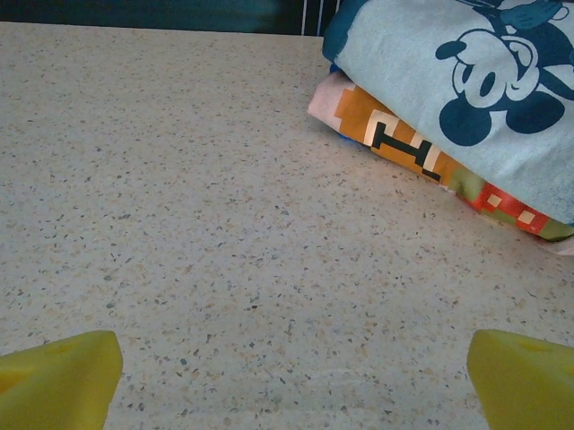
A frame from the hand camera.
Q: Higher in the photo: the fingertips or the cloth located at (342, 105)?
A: the cloth located at (342, 105)
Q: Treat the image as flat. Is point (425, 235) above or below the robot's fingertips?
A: above
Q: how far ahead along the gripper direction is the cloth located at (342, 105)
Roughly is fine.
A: 20 cm
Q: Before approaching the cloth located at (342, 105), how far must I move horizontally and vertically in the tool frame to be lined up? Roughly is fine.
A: right by 4 cm, up by 3 cm
